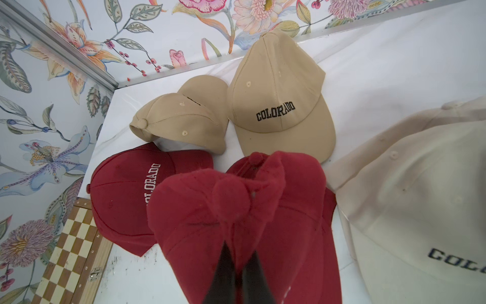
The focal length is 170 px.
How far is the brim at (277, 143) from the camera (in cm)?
30.2
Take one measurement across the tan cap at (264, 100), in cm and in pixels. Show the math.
Actual span ≈ 17.2 cm
Edge pixels: (228, 107), (320, 91)
Span in pixels = sqrt((320 - 228)^2 + (107 - 91)^2) = 93 px
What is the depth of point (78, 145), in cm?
49.3
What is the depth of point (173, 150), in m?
0.387
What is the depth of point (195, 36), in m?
0.440
